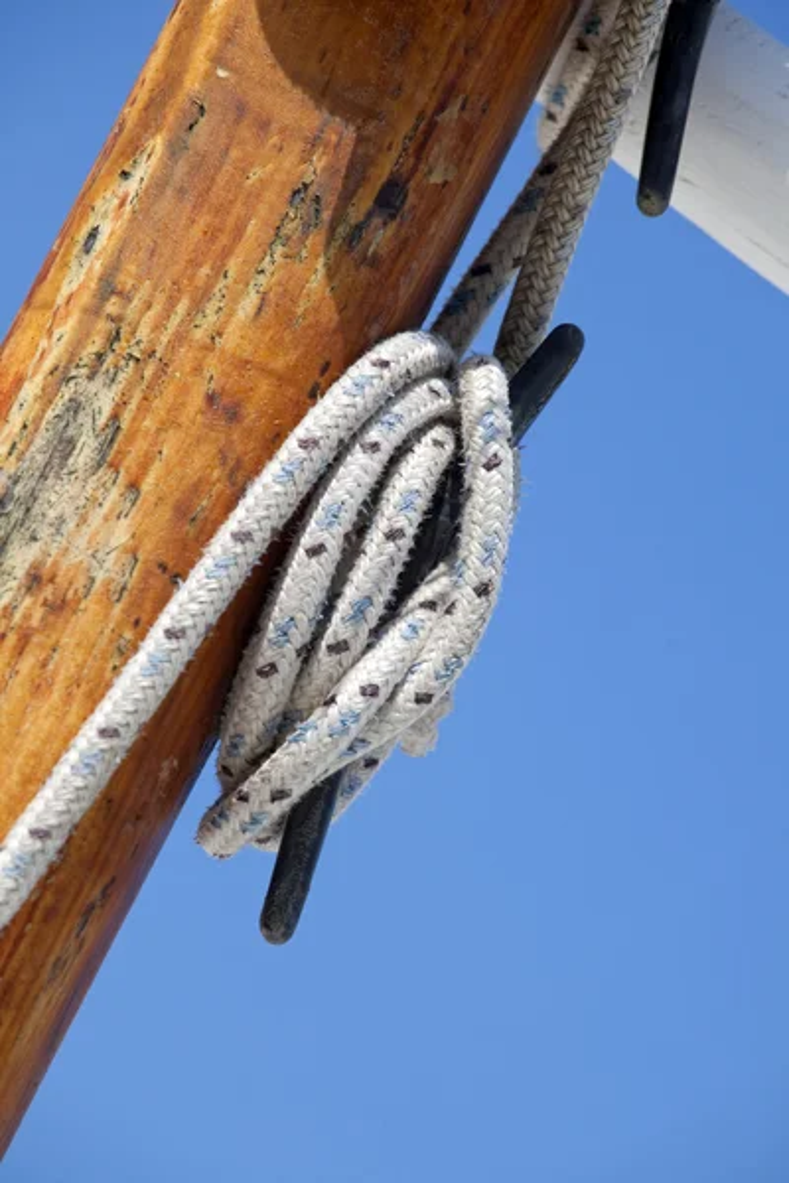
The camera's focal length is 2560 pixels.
please estimate depth for the rope knot
No need to be exact. I'd say 631 mm.
How far away from the viewer does the surface at (60, 292) sit? No need to be exact. The camera is 613 mm from the surface at (60, 292).
What's the spatial distance between the surface at (60, 292) and the rope knot seen at (352, 586)? No need to be exact. Straight line: 101 mm.
